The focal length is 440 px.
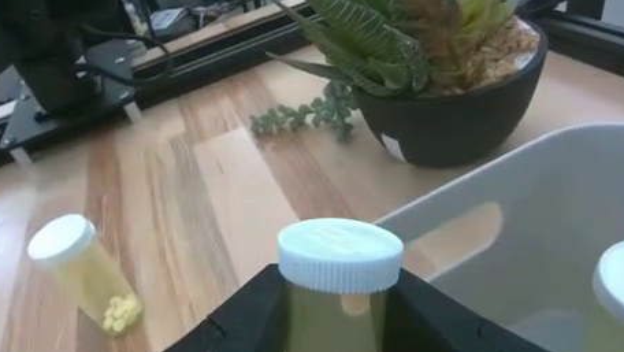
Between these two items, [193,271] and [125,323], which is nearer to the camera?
[125,323]

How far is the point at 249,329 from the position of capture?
6.9 cm

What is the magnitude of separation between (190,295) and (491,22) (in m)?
0.203

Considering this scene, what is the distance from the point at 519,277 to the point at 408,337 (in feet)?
0.308

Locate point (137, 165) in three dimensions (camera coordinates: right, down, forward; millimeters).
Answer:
(-134, -8, 335)

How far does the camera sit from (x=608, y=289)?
10.8 centimetres

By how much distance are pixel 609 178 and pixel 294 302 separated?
11.3 centimetres

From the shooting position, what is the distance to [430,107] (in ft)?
0.709

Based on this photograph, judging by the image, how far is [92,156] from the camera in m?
0.361

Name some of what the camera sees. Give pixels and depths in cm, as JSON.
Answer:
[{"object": "pill bottle", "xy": [337, 314], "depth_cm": 8.6}]

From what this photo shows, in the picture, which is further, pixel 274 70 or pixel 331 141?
pixel 274 70

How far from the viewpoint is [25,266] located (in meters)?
0.267

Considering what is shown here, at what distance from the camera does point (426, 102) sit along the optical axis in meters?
0.213

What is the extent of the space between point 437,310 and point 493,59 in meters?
0.177

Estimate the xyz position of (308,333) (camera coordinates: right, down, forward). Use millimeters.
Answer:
(-1, 32, 88)

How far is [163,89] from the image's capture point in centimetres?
41.6

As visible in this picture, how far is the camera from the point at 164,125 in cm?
37.7

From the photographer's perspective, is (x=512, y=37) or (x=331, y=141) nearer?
(x=512, y=37)
